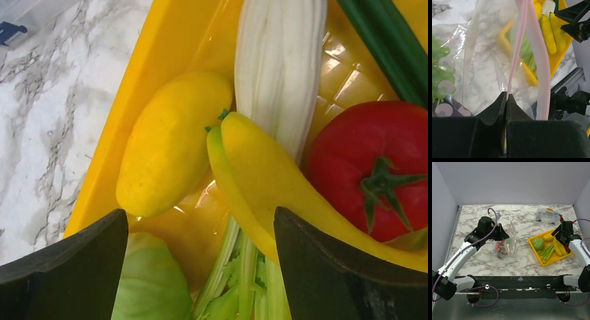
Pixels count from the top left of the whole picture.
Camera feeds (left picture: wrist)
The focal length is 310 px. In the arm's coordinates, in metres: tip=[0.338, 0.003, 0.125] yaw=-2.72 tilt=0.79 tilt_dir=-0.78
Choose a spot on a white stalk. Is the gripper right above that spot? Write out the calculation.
White stalk: at (282, 56)
Spot straight below the gripper: (250, 180)
Offset right in the picture ≈ 0.030 m
Offset up in the picture ≈ 0.083 m
Picture right, in the arm's axes = (cos(yaw), sin(yaw)) = (cos(-2.72), sin(-2.72)) = (-0.912, -0.409)
Picture up, in the arm's axes = (-sin(yaw), cos(yaw)) = (0.409, -0.912)
Move = offset right * picture right + offset up * picture up = 0.030 * (-0.912, -0.409) + 0.083 * (0.409, -0.912) = (0.007, -0.088) m
New position = tip + move = (0.338, 0.003) + (0.007, -0.088) = (0.345, -0.085) m
Distance to move = sqrt(0.007^2 + (-0.088)^2) = 0.088 m
Lined up (within 0.02 m)? 0.088 >= 0.02, so no
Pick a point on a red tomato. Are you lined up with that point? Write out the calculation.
Red tomato: at (384, 166)
Spot straight below the gripper: (250, 180)
Offset right in the picture ≈ 0.085 m
Offset up in the picture ≈ 0.021 m
Picture right, in the arm's axes = (cos(yaw), sin(yaw)) = (cos(-2.72), sin(-2.72)) = (-0.912, -0.409)
Picture up, in the arm's axes = (-sin(yaw), cos(yaw)) = (0.409, -0.912)
Move = offset right * picture right + offset up * picture up = 0.085 * (-0.912, -0.409) + 0.021 * (0.409, -0.912) = (-0.069, -0.054) m
New position = tip + move = (0.338, 0.003) + (-0.069, -0.054) = (0.269, -0.051) m
Distance to move = sqrt((-0.069)^2 + (-0.054)^2) = 0.088 m
Lined up (within 0.02 m)? 0.088 >= 0.02, so no
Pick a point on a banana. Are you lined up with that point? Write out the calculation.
Banana: at (273, 189)
Spot straight below the gripper: (250, 180)
Offset right in the picture ≈ 0.032 m
Offset up in the picture ≈ 0.011 m (measured parallel to the ground, though from here the point appears below the landing spot)
Picture right, in the arm's axes = (cos(yaw), sin(yaw)) = (cos(-2.72), sin(-2.72)) = (-0.912, -0.409)
Picture up, in the arm's axes = (-sin(yaw), cos(yaw)) = (0.409, -0.912)
Move = offset right * picture right + offset up * picture up = 0.032 * (-0.912, -0.409) + 0.011 * (0.409, -0.912) = (-0.025, -0.023) m
New position = tip + move = (0.338, 0.003) + (-0.025, -0.023) = (0.313, -0.020) m
Distance to move = sqrt((-0.025)^2 + (-0.023)^2) = 0.034 m
Lined up (within 0.02 m)? 0.034 >= 0.02, so no
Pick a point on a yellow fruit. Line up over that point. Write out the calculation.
Yellow fruit: at (167, 138)
Spot straight below the gripper: (250, 180)
Offset right in the picture ≈ -0.042 m
Offset up in the picture ≈ 0.035 m
Picture right, in the arm's axes = (cos(yaw), sin(yaw)) = (cos(-2.72), sin(-2.72)) = (-0.912, -0.409)
Picture up, in the arm's axes = (-sin(yaw), cos(yaw)) = (0.409, -0.912)
Move = offset right * picture right + offset up * picture up = -0.042 * (-0.912, -0.409) + 0.035 * (0.409, -0.912) = (0.053, -0.015) m
New position = tip + move = (0.338, 0.003) + (0.053, -0.015) = (0.391, -0.012) m
Distance to move = sqrt(0.053^2 + (-0.015)^2) = 0.055 m
Lined up already (within 0.02 m)? 0.055 >= 0.02, so no
